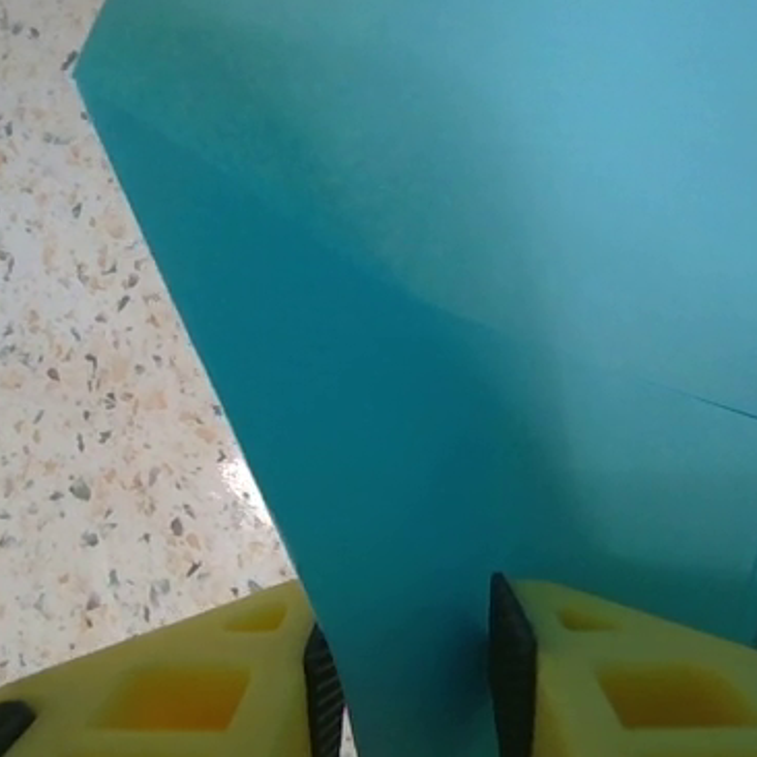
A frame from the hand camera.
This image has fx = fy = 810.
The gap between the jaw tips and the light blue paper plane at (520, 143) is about 56 mm.
